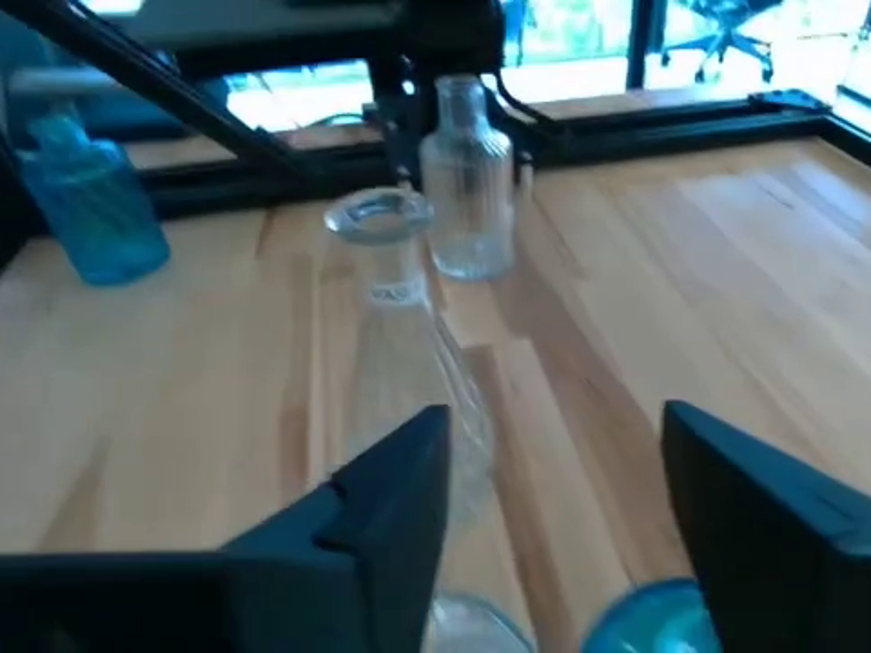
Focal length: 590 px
> What direction, left or right, puts the gripper in line with the teal vase at pixel 655,623?
[A] left
[B] right
[B] right
> Does the TCP fall short of the teal vase at pixel 655,623 after 3 cm along its heading?
[A] Yes
[B] No
[B] No
> Where does the teal vase at pixel 655,623 lie vertically with respect to the gripper's line of approach, according to the wrist camera?
[A] 6.6 cm up
[B] 6.6 cm down
[B] 6.6 cm down
